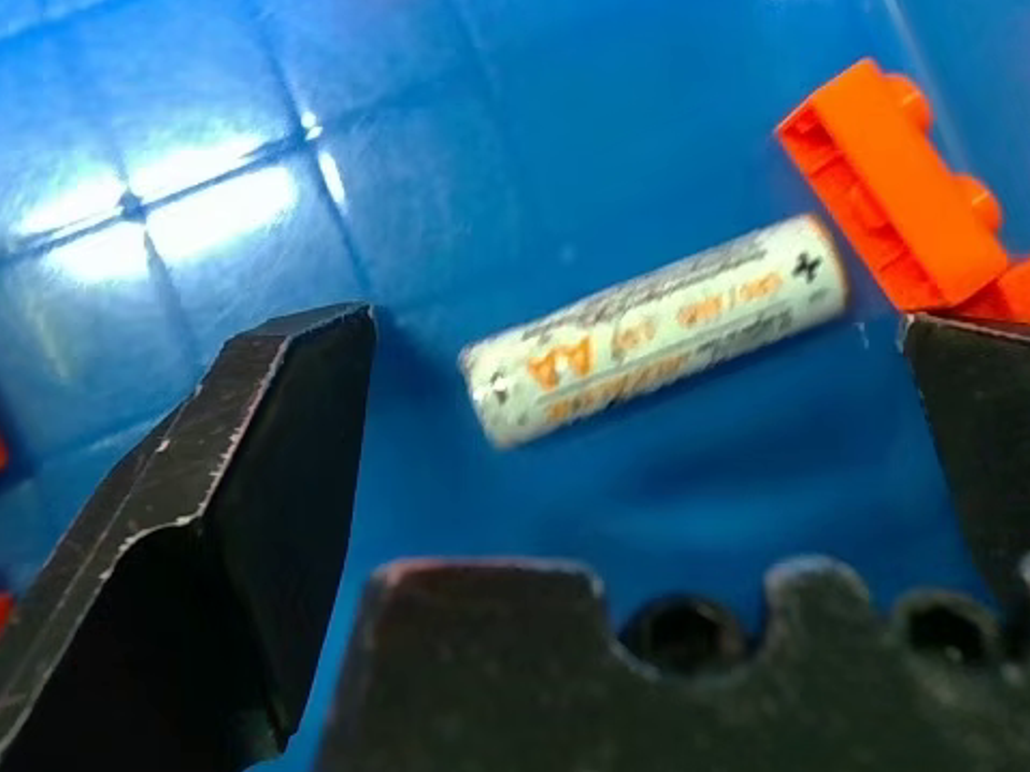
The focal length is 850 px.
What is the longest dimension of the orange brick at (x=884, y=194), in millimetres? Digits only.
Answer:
29
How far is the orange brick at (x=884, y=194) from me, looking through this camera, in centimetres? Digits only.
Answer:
9.6
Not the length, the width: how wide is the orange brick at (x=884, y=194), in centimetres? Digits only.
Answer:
1.4
